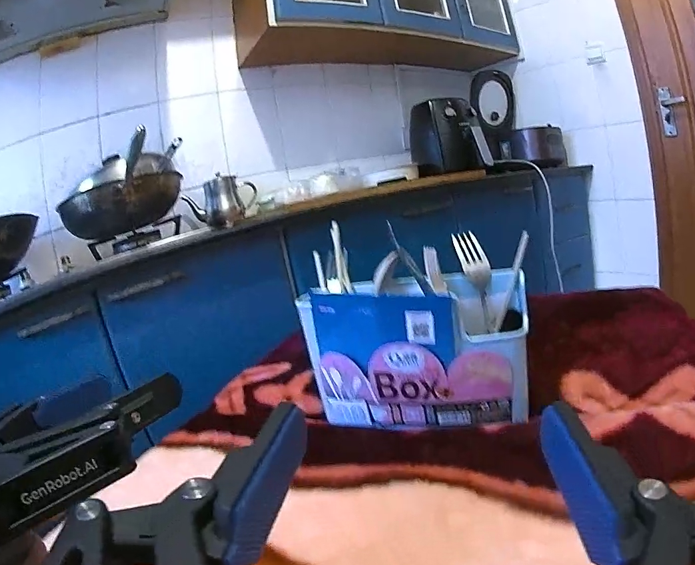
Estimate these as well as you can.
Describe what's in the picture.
A gripper with blue-lined fingers points at a light blue box of utensils on a dark red and peach patterned blanket, with blue kitchen cabinets, a wok on a stove, a metal kettle and black appliances behind it.
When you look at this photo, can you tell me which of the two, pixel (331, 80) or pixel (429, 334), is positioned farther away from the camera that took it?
pixel (331, 80)
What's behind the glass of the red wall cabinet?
The wall cabinet is blue, not red.
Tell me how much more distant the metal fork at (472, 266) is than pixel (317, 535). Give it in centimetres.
11.2
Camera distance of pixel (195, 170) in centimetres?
117.1
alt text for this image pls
Gripper facing a cutlery box in a kitchen
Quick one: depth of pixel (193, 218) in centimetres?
117.3
